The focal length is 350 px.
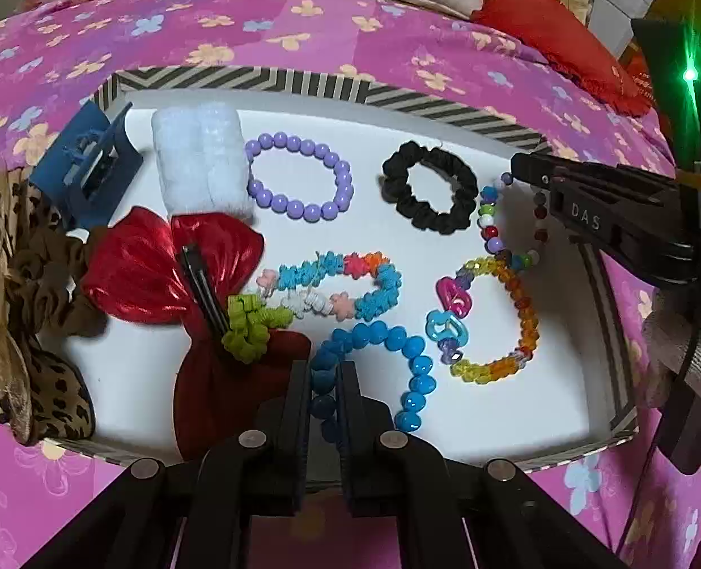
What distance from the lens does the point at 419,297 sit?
0.178 m

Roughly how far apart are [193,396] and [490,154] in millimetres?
262

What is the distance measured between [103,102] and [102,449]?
0.210 meters

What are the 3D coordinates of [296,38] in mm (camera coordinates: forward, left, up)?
(267, 47, 232)

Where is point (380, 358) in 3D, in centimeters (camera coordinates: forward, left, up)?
(15.8, -1.4, -3.4)

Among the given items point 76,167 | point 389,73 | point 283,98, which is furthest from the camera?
point 389,73

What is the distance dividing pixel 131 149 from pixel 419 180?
18.3cm

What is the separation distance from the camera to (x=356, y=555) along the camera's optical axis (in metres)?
0.116

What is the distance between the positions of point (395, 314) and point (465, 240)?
0.071 metres

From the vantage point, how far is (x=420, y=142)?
23.6 centimetres

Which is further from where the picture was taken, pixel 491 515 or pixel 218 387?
pixel 218 387

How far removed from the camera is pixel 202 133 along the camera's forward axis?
153 millimetres

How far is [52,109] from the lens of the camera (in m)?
0.193

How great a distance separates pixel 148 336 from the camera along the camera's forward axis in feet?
0.453

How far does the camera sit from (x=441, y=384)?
0.159m

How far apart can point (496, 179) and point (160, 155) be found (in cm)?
22.5

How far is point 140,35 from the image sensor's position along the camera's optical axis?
0.872 feet

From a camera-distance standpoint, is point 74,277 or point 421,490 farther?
point 74,277

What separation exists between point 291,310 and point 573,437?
0.176 m

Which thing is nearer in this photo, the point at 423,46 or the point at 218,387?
the point at 218,387

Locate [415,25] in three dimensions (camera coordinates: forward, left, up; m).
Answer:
(0.362, -0.093, 0.340)

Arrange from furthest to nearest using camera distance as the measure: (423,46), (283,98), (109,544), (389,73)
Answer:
(423,46), (389,73), (283,98), (109,544)

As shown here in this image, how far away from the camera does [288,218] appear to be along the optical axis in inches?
7.18
